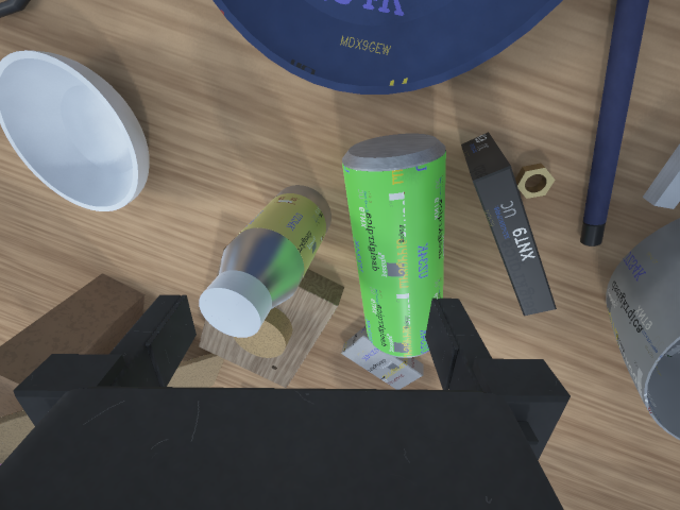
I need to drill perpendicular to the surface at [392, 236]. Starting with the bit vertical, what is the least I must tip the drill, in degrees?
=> 0
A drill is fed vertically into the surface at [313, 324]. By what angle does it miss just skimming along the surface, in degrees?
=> 90
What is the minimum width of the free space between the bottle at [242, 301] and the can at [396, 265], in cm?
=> 2.1
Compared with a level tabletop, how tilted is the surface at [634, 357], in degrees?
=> 86
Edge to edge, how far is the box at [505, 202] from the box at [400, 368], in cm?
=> 11.9
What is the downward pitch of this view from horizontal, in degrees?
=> 54
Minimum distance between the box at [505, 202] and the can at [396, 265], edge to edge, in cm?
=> 0.9
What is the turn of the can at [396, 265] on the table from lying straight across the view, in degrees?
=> 81
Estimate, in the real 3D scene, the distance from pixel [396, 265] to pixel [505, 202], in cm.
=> 6.1
